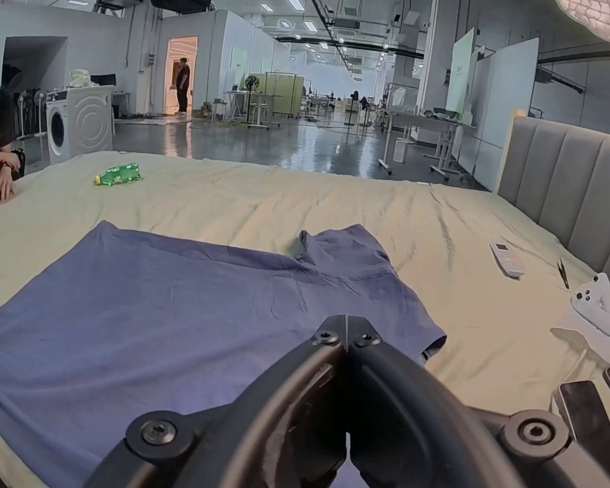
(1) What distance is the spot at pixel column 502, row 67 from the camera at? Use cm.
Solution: 213 cm
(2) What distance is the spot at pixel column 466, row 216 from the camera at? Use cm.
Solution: 72 cm
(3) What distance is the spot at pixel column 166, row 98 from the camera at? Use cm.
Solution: 617 cm
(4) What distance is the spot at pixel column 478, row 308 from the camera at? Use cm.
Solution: 39 cm
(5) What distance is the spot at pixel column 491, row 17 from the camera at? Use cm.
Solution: 386 cm
